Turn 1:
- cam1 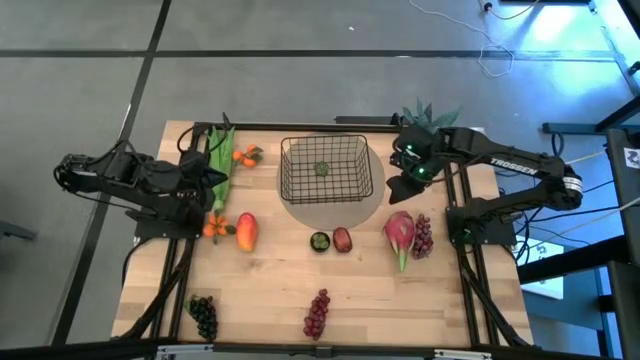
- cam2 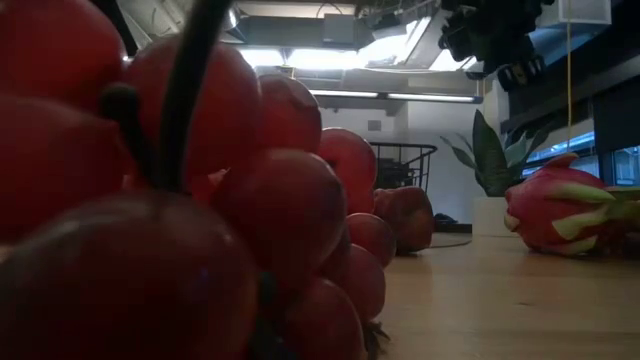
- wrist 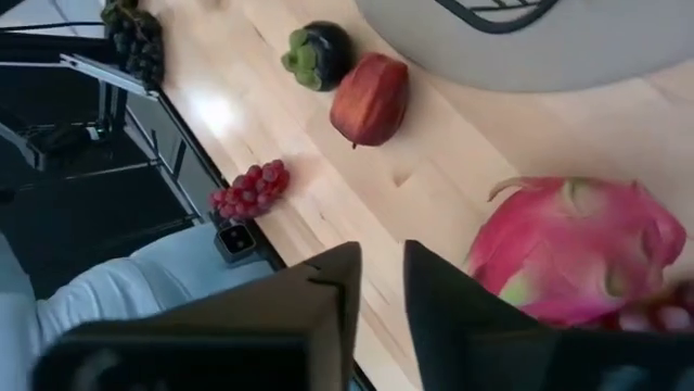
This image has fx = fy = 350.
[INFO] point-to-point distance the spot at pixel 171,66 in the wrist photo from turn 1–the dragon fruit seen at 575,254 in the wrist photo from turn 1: 0.630 m.
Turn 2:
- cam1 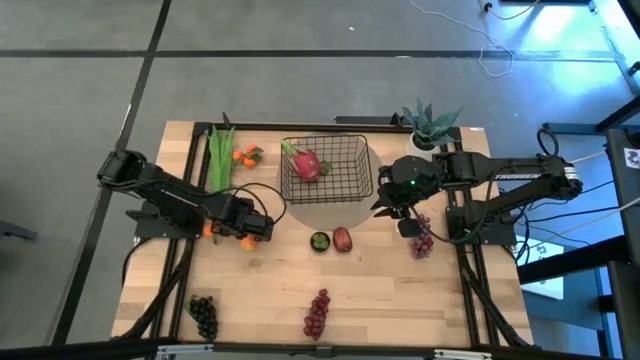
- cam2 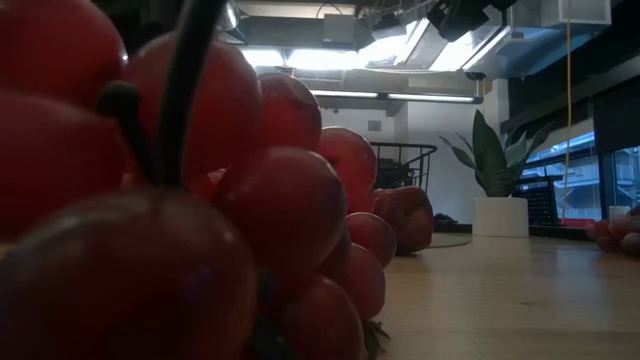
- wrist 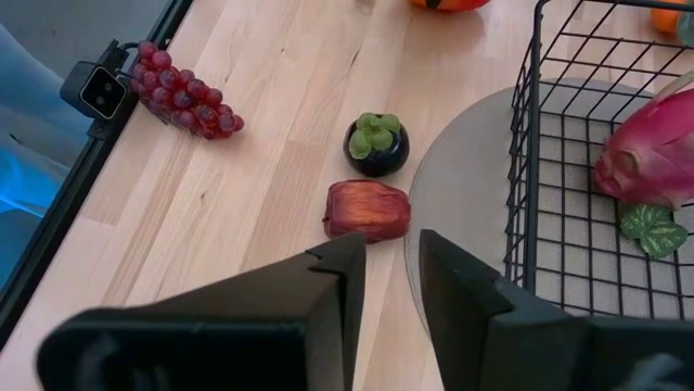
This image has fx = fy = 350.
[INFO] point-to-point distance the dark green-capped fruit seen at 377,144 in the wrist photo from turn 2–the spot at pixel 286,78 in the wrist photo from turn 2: 0.166 m.
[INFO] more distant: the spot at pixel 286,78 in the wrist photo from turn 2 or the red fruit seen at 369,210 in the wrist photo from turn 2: The spot at pixel 286,78 in the wrist photo from turn 2.
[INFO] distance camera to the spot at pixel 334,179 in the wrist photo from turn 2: 0.368 m.
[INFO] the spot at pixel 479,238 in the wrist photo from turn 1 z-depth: 0.233 m.
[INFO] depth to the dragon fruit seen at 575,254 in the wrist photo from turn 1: 0.182 m.
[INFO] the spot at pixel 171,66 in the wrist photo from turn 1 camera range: 0.590 m.
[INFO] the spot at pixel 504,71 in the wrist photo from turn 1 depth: 0.256 m.
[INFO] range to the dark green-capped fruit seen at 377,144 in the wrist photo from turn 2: 0.320 m.
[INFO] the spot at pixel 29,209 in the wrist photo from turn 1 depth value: 2.343 m.
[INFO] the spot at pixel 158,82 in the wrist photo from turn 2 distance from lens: 0.364 m.
